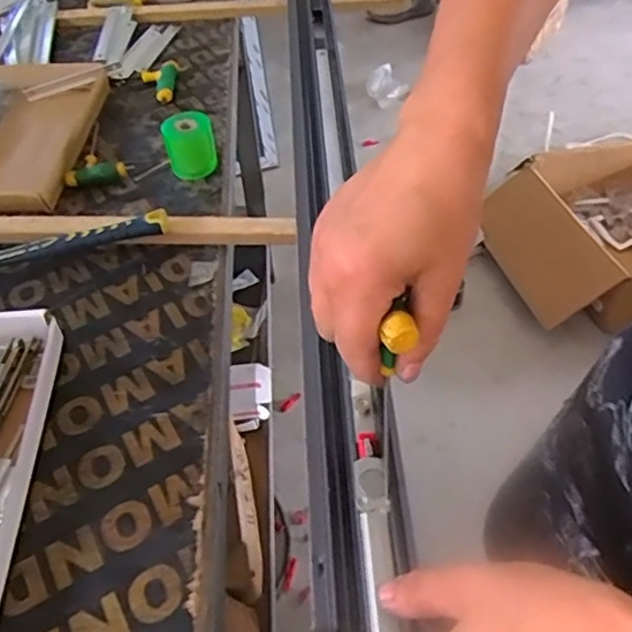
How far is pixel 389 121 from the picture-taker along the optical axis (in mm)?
2290

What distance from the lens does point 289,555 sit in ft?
4.255

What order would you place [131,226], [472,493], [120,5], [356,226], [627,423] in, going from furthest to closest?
[472,493] > [120,5] > [131,226] > [627,423] > [356,226]

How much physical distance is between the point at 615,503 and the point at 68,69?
81.2cm

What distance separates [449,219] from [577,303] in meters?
1.599

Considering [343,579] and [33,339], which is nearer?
[343,579]

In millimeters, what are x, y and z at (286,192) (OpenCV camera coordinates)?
(-103, -426, 2163)

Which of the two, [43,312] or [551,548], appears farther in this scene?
[551,548]

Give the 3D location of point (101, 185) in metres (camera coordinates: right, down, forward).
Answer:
(-0.248, -0.151, 0.721)

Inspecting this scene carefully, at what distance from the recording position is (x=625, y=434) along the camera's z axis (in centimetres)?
47.8

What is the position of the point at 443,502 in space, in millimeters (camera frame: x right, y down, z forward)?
(262, 378, 1400)

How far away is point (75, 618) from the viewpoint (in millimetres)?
439

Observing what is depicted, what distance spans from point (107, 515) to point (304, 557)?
0.876 meters

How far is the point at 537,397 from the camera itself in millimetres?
1444

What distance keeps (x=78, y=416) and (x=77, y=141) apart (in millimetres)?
397

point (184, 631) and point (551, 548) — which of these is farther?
point (551, 548)

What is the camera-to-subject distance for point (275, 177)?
2135 millimetres

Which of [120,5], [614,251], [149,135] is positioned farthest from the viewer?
[614,251]

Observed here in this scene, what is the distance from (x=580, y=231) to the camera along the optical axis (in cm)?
179.6

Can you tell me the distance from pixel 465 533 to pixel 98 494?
103.5cm

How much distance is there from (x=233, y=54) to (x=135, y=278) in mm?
454

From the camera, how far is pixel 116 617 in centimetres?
44.0

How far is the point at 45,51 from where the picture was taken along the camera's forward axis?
3.102 feet
